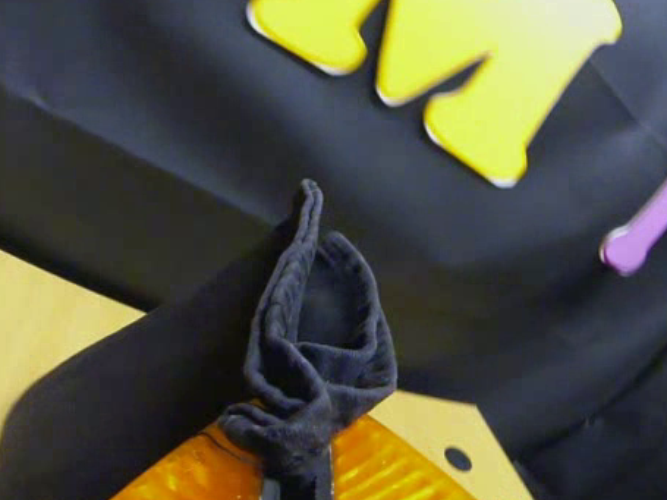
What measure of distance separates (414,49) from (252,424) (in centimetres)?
39.0

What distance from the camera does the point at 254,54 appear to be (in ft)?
1.205

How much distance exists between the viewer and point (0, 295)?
371 millimetres

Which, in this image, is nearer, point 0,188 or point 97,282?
point 0,188

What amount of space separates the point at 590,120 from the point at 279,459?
1.717 feet

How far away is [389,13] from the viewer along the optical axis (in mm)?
368

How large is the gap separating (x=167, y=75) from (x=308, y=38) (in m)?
0.128

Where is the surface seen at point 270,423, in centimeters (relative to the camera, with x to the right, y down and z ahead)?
(-1.5, 4.9, 10.9)

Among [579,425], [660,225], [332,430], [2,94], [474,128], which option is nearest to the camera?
[332,430]

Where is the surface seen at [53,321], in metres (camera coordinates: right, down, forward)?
(-0.270, 0.085, 0.394)

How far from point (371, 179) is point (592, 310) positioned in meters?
0.477

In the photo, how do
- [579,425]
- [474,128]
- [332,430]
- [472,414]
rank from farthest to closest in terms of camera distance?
[579,425] → [472,414] → [474,128] → [332,430]

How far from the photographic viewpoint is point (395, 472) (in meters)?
0.100

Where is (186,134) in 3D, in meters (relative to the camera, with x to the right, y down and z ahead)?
(-0.130, -0.116, 0.390)

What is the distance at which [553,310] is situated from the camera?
635mm

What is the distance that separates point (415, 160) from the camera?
441 millimetres

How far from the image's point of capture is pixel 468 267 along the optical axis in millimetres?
530

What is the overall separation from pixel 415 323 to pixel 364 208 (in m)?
0.207

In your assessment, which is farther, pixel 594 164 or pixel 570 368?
pixel 570 368

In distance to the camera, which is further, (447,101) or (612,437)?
(612,437)

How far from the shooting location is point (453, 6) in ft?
1.222

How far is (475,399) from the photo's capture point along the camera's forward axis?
727 millimetres

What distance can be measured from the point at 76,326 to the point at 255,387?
0.380 metres
